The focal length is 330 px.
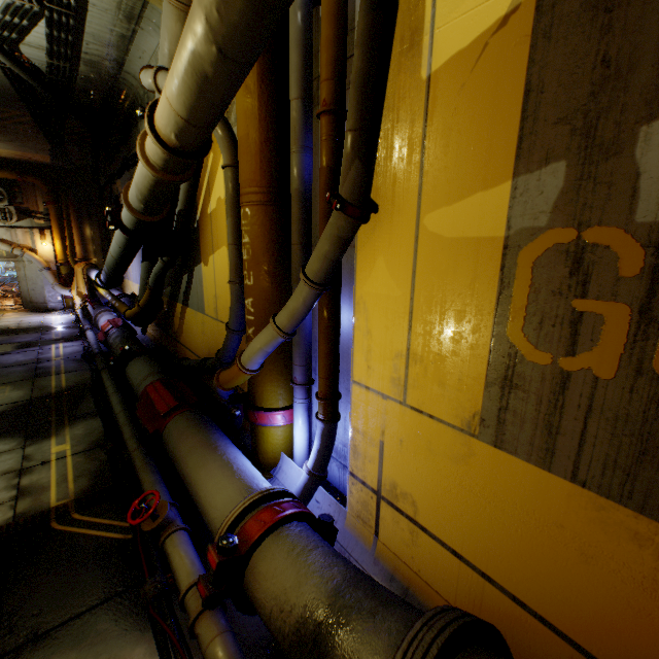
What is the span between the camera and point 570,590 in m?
2.01

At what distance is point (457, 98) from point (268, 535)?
3.68 metres

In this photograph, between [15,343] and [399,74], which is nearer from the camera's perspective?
[399,74]

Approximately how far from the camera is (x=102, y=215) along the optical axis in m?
14.6

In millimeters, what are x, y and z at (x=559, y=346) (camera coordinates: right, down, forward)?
(1313, 97, 1880)

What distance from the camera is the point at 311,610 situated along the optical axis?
2.24 m

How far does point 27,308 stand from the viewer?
56.0 ft

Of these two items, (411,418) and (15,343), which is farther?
(15,343)

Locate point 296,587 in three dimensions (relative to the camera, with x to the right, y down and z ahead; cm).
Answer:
(-25, 190, 243)

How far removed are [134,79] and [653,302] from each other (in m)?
10.4

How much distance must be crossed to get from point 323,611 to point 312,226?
12.5 ft

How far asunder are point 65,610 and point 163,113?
4.66m

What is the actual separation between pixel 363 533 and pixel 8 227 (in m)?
21.4

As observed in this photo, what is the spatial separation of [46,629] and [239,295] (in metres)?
3.81

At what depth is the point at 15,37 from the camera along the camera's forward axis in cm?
612

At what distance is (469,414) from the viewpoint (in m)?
2.38

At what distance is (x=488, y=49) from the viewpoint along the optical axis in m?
1.96

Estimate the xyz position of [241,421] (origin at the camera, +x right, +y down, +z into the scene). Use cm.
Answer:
(-152, 159, 569)

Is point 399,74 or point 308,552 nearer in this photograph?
point 399,74

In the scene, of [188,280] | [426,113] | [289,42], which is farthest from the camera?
[188,280]

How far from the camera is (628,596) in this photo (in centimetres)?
179

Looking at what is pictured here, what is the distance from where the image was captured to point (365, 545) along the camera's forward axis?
11.4ft

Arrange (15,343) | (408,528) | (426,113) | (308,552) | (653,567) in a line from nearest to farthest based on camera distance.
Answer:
1. (653,567)
2. (426,113)
3. (308,552)
4. (408,528)
5. (15,343)
